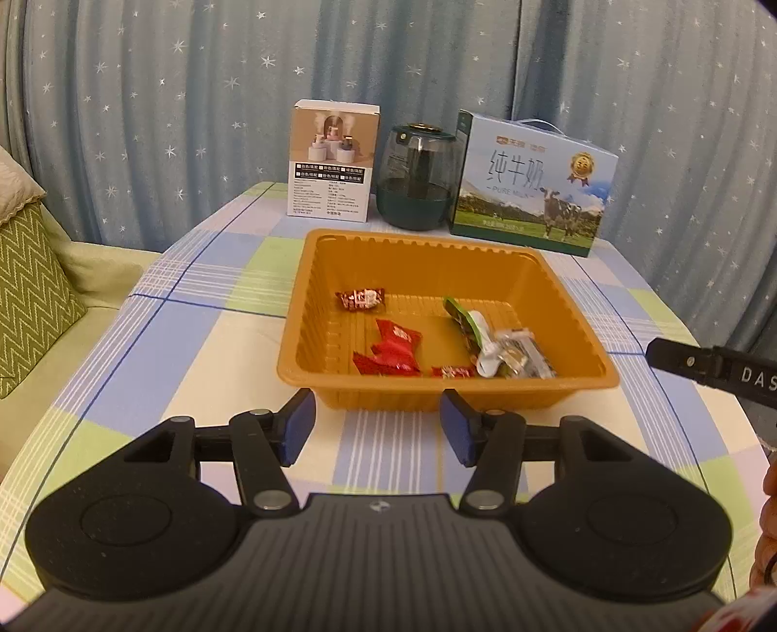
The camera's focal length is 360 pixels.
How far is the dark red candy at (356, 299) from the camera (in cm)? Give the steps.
Physical span ≈ 4.7 cm
Edge pixels: (339, 301), (384, 298)
Span in pixels = √((384 − 339)² + (301 − 298)²) = 45 px
Depth = focal length × physical span / span in pixels = 360 × 4.7 / 45 = 37.6 cm
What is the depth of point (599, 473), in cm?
6.0
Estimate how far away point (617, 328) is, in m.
0.423
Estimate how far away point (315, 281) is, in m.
0.336
